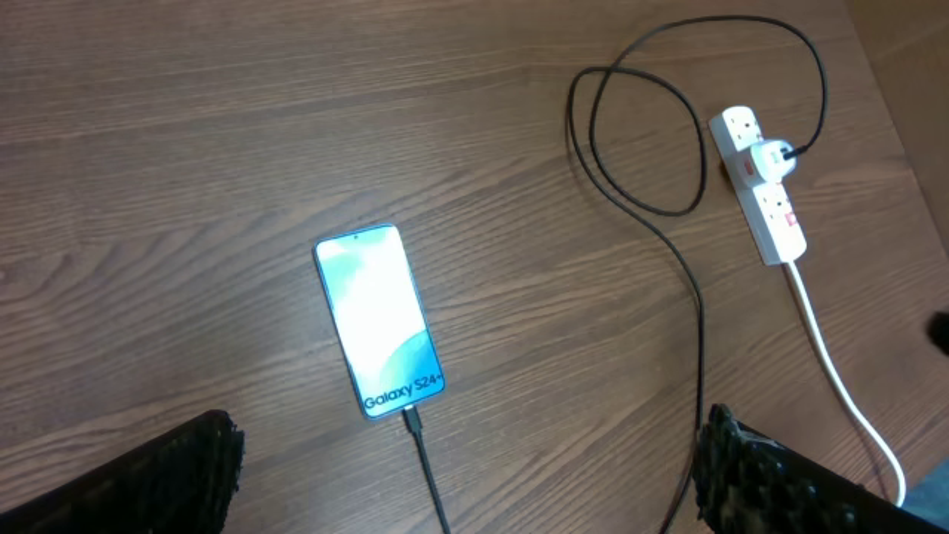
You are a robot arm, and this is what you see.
Q: Measured only along the gripper's pointing direction, how far away from the fingertips is the phone, in cm? Leave out the unit.
A: 29.8
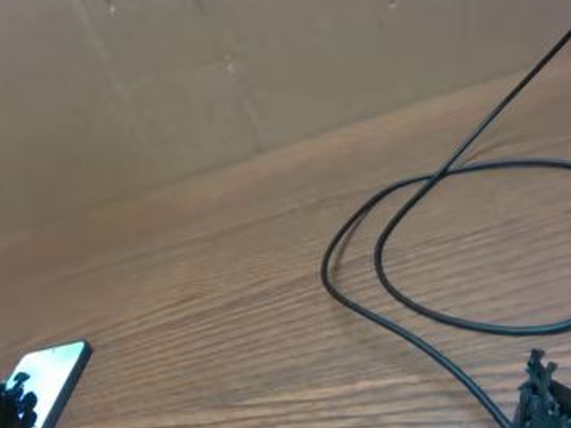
Q: Measured only along the gripper's pointing direction, how far away from the fingertips is the phone, in cm? Leave out the unit.
A: 26.7
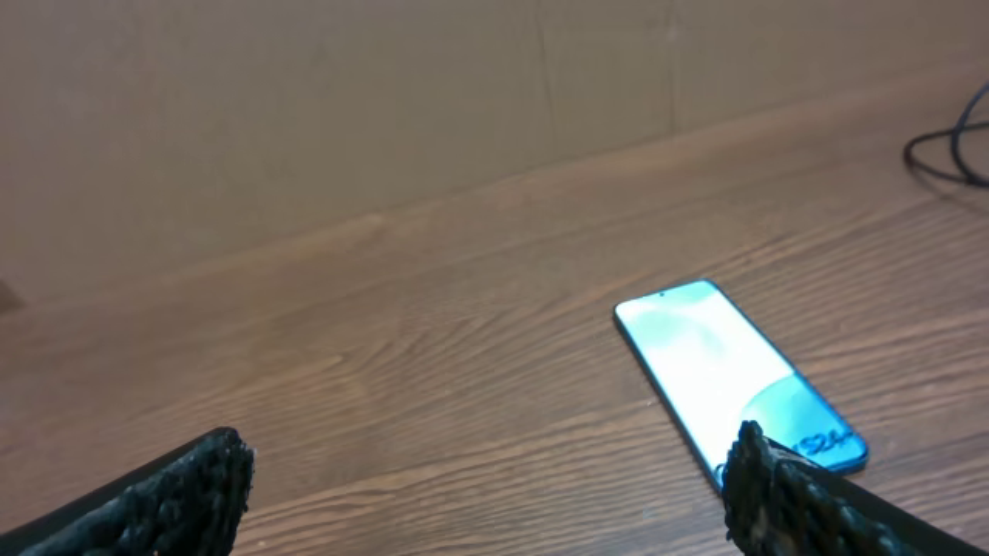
Q: Measured only along the gripper's pointing direction, how far away from the fingertips is the phone, in cm? Leave out the unit.
A: 16.3
